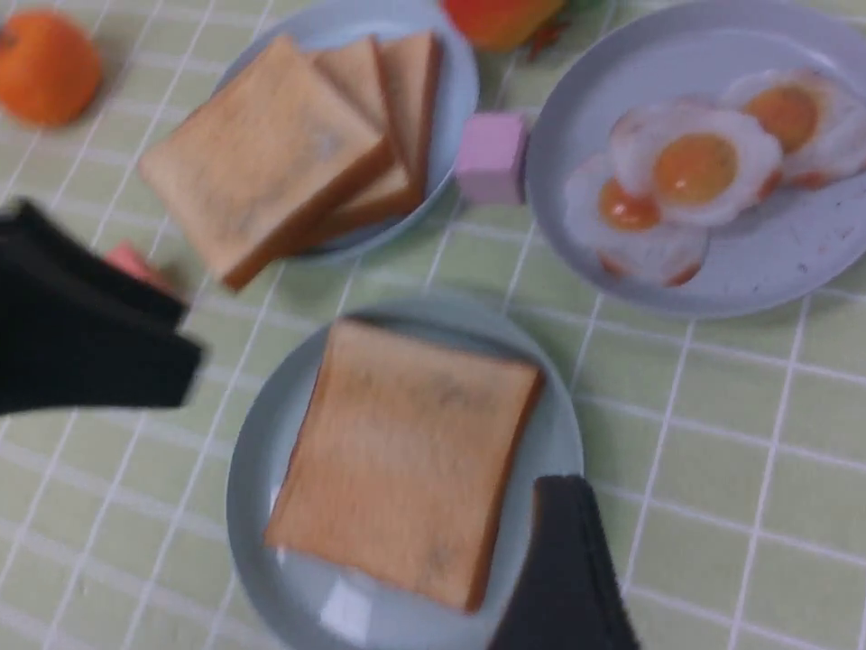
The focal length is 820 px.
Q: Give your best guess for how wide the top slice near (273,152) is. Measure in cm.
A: 11.6
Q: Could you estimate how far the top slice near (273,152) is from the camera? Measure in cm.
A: 46.2
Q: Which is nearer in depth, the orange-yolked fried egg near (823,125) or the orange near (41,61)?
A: orange-yolked fried egg
